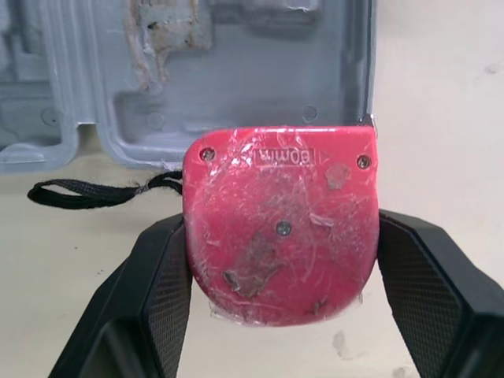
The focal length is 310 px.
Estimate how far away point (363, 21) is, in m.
0.135
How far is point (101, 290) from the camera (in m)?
0.063
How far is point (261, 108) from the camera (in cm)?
14.7
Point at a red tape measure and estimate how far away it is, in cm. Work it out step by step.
Location: (279, 213)
Endpoints: (279, 127), (283, 325)
Apparent size = sqrt((283 - 279)**2 + (325 - 127)**2) = 198 px
True size ~ 5.6 cm
Depth = focal length * true size / apparent size = 310 * 5.6 / 198 = 8.8 cm
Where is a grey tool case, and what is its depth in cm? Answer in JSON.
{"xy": [94, 101], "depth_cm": 12.8}
